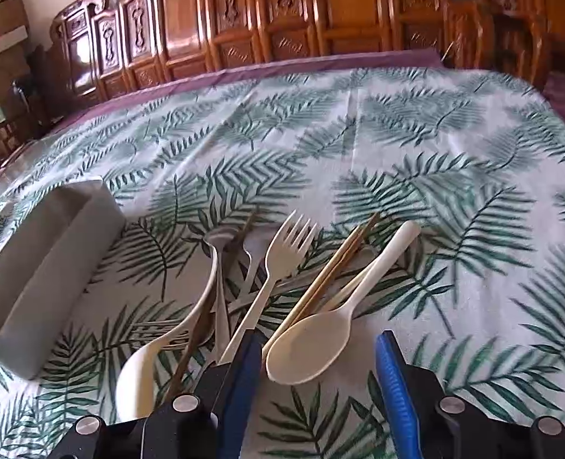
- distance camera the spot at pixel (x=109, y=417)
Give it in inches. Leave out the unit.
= 7
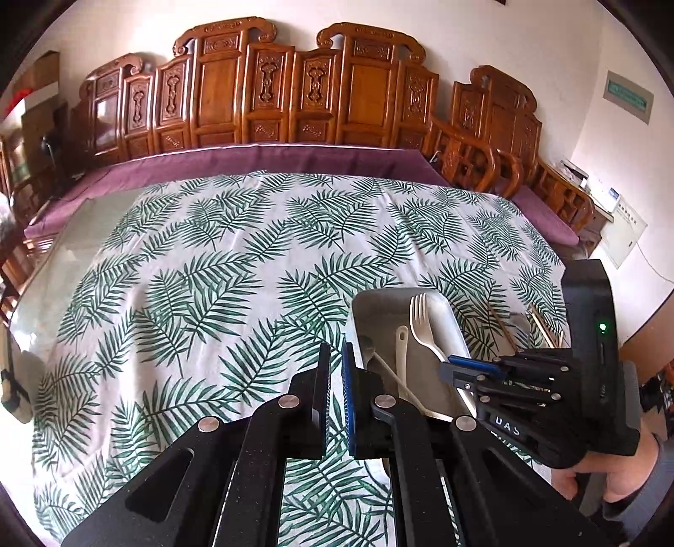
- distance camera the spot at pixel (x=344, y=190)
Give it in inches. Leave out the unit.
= 21
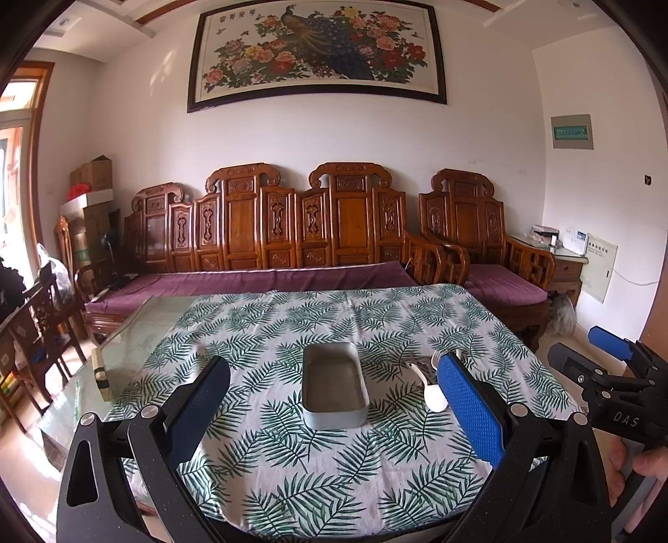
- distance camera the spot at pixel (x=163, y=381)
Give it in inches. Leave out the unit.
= 20
